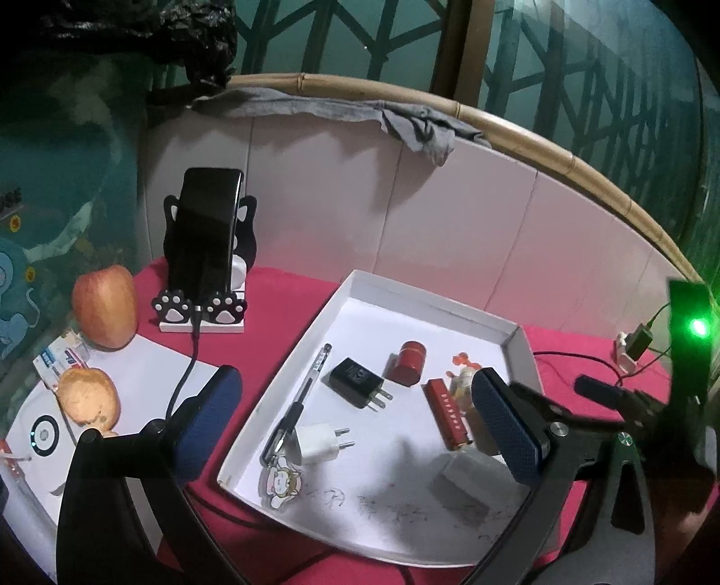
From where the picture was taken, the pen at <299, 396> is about 23.0 centimetres away.
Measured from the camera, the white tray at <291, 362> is 22.6 centimetres away.
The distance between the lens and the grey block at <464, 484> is 16.4 centimetres.
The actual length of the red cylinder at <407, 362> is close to 4.7 centimetres.
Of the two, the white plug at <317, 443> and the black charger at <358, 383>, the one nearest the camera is the white plug.
